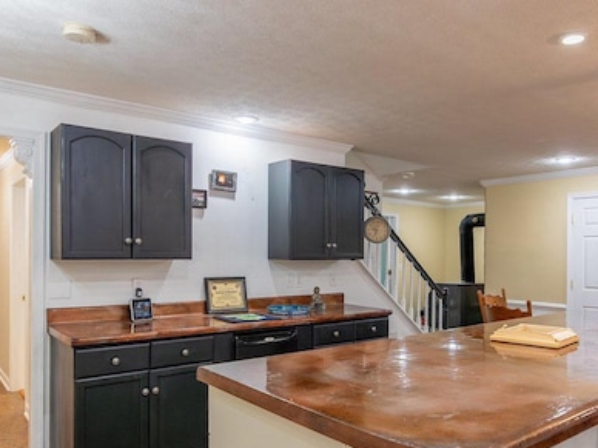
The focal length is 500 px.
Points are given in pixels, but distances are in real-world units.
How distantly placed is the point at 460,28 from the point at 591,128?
222cm

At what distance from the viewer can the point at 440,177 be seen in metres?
6.54

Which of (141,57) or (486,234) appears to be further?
(486,234)

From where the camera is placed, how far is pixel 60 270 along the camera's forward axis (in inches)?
135

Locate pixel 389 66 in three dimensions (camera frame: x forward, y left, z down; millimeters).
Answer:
(2807, -506, -862)

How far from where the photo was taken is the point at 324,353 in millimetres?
1713

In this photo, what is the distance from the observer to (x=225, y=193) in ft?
13.6

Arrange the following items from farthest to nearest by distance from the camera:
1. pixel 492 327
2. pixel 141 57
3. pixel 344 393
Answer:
pixel 141 57
pixel 492 327
pixel 344 393

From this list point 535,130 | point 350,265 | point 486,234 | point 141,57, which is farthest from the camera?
point 486,234

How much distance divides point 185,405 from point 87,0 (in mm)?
2250

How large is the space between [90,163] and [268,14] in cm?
163

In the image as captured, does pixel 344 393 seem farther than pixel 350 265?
No

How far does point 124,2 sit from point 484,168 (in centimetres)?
460

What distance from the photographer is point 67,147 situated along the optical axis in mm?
3231

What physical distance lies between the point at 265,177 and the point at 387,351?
284 centimetres

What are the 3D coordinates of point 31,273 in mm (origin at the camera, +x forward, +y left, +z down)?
(3334, 1668, 320)

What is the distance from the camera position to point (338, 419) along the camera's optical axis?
3.30ft

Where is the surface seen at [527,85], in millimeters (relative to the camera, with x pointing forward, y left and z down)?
(2972, -1382, -832)

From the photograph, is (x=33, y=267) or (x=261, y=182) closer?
(x=33, y=267)

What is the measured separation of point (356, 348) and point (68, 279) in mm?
2393

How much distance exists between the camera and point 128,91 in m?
3.41

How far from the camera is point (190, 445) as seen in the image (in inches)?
124

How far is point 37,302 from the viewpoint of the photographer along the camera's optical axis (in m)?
3.33
